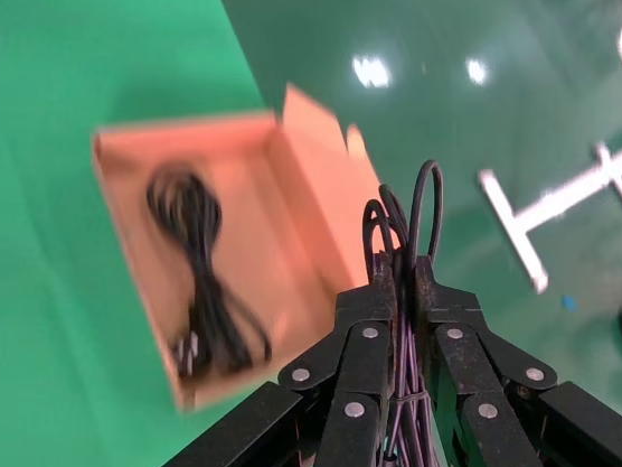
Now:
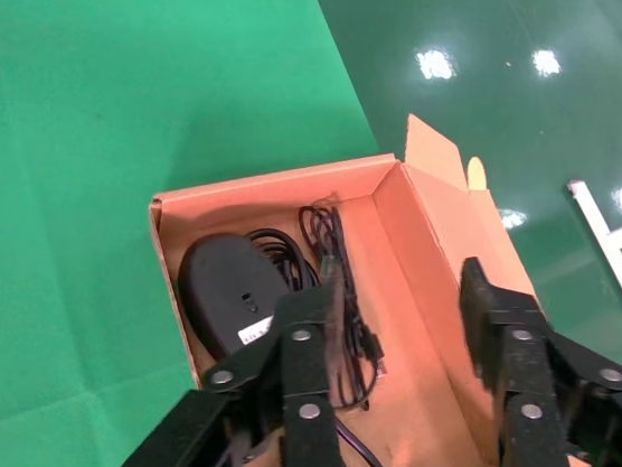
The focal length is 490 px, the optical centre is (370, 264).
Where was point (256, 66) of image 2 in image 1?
[174, 51]
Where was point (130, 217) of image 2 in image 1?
[77, 153]
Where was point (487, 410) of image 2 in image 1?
hidden
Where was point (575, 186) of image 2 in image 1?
[484, 174]
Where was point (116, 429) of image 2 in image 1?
[69, 295]
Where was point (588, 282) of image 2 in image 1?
[496, 260]
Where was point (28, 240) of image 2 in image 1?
out of view
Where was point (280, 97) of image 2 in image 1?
[193, 76]
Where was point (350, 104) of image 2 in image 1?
[250, 83]
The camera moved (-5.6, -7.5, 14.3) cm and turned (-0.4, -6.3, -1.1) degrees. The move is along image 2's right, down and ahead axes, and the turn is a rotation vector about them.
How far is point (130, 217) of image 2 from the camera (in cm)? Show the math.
Match in image 1: (77, 153)
Lens distortion: small
Corrected for the turn = (77, 153) rotated by (0.4, 6.3, 1.1) degrees = (148, 151)
Shift in y = 151 - 217 = -66 px
Pixels from centre = 151 - 264 = -113 px
Depth = (focal length * move down - pixels from centre * move ahead) / shift = (490 * (-7.5) - (-113) * 14.3) / (-66) = (-3675 - (-1615.9)) / (-66) = -2059.1 / (-66) = 31.2 cm
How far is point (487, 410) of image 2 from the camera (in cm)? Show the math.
Match in image 1: hidden, so can't triangulate
Depth ~ 34.7 cm
